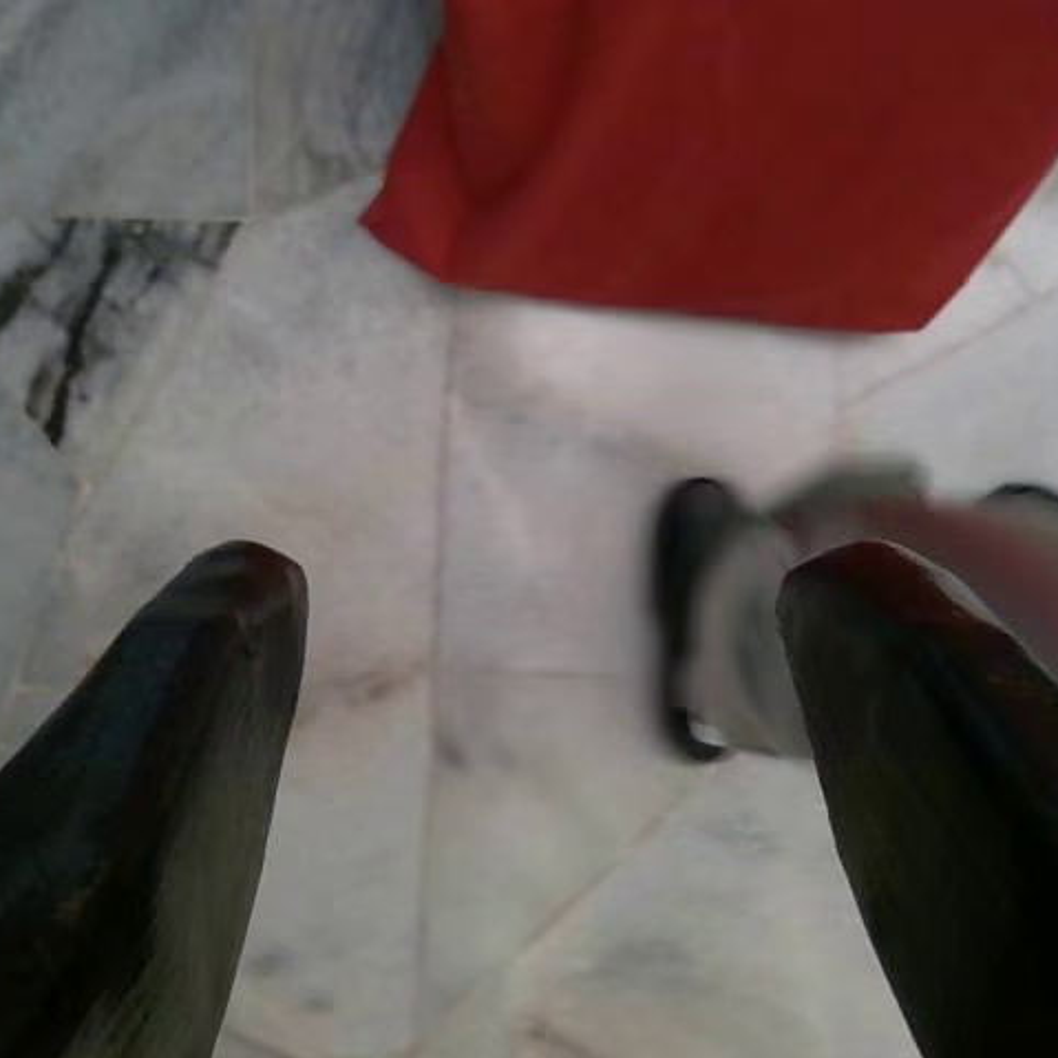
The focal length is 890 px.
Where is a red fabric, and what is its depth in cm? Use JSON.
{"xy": [816, 164], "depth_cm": 41.1}
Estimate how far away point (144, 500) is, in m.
0.642
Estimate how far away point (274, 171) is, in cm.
59.8
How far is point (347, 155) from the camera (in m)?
0.593
